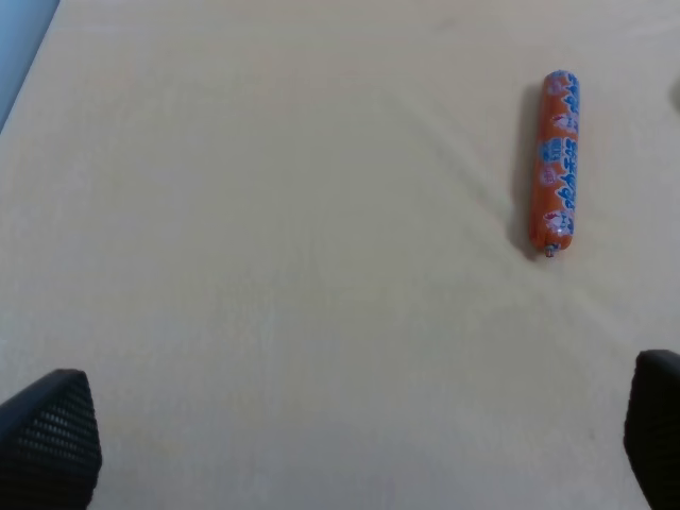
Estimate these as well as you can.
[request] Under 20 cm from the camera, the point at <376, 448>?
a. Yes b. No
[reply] b
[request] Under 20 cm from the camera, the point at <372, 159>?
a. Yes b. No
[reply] b
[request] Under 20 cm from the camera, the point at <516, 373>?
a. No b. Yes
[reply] a
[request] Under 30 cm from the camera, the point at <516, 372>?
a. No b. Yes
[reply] a
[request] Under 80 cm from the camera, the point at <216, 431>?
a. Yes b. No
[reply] a
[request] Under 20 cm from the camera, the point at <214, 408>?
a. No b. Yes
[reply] a
